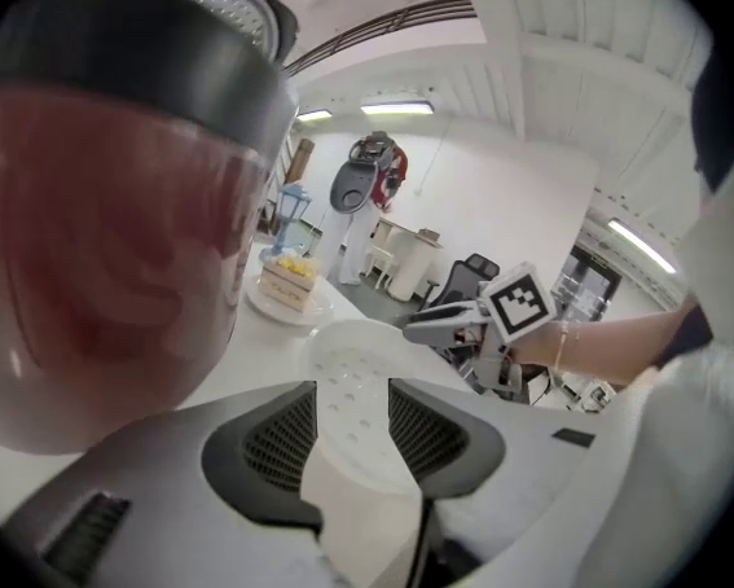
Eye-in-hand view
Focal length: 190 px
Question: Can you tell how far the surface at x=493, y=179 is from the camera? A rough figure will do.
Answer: 6ft

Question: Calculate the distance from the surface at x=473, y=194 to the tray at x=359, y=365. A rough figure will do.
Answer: 8ft

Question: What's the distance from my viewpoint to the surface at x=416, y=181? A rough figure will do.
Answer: 8ft

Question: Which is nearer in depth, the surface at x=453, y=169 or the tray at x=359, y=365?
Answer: the tray at x=359, y=365

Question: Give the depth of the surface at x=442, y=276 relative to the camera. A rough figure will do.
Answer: 8ft

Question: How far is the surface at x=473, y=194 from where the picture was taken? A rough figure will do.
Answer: 7ft

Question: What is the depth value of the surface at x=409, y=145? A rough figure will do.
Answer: 8ft

